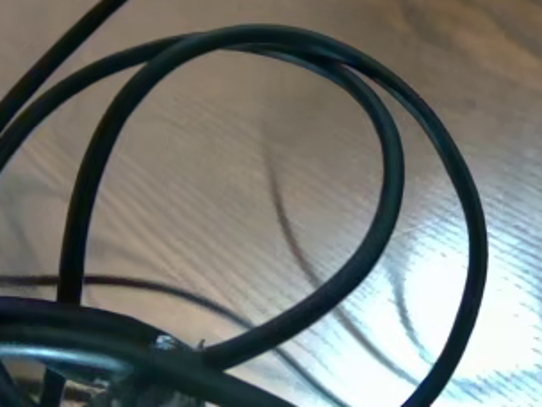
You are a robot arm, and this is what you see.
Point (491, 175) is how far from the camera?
approximately 23.4 cm
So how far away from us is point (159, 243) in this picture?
approximately 36.8 cm
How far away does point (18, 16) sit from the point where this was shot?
approximately 43.7 cm
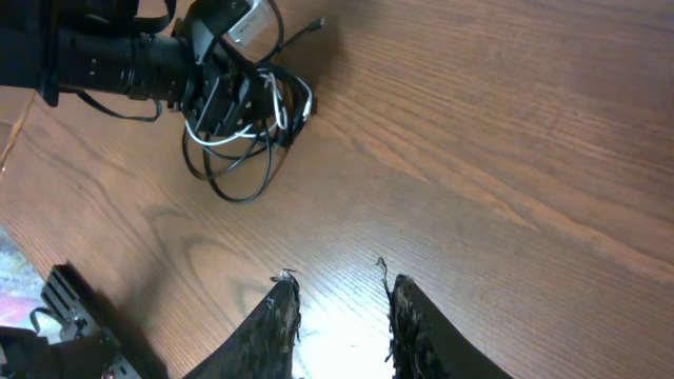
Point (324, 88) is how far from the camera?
approximately 42.2 cm
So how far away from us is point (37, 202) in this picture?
approximately 67.6 cm
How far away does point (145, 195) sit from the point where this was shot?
approximately 53.6 cm
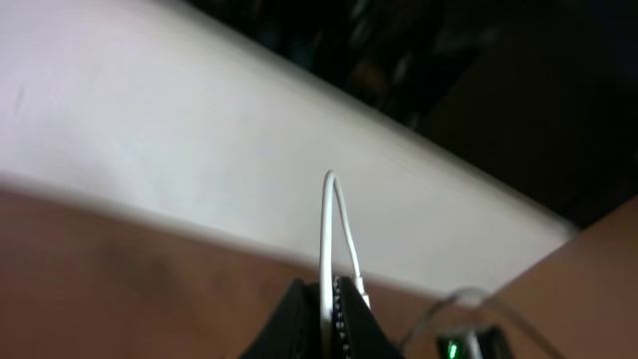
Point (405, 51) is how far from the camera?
approximately 63.9 cm
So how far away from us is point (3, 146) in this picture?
approximately 49.0 cm
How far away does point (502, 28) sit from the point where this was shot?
approximately 64.3 cm
